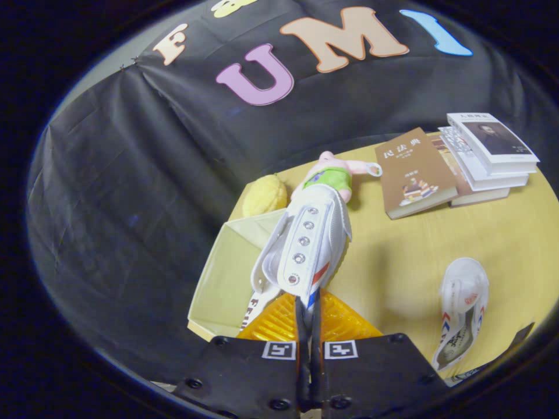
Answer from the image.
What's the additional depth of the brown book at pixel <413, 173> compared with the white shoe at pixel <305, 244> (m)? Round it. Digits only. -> 0.21
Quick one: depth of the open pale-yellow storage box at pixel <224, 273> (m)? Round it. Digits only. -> 0.41
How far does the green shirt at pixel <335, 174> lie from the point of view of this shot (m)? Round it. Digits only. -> 0.43
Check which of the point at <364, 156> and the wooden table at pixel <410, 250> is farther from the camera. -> point at <364, 156>
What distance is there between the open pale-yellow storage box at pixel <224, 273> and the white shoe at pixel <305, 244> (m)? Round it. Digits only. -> 0.34
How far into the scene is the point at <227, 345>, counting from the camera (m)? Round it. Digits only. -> 0.06
